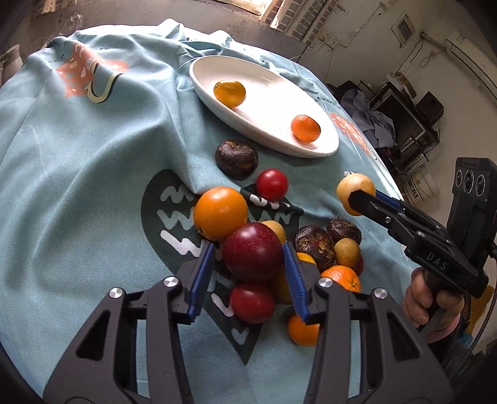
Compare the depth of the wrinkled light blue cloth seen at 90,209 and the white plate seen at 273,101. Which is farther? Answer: white plate
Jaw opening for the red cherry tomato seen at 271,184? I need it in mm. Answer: 29
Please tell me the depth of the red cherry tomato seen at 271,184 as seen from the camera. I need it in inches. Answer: 6.6
